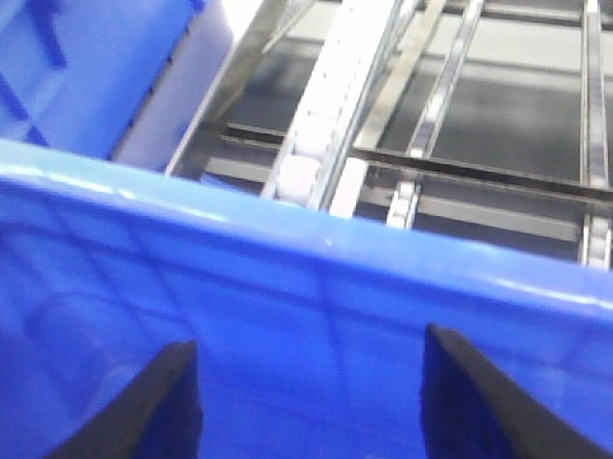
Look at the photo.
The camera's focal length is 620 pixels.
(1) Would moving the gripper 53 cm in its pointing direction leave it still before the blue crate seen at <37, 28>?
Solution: No.
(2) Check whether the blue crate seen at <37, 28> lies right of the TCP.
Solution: No.
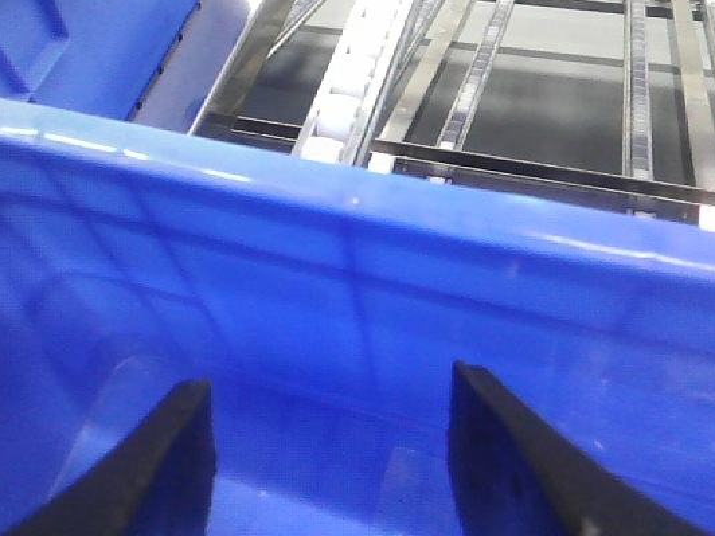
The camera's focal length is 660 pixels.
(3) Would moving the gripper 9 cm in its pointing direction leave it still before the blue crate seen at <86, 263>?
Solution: Yes.
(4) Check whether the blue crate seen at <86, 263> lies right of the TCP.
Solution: No.
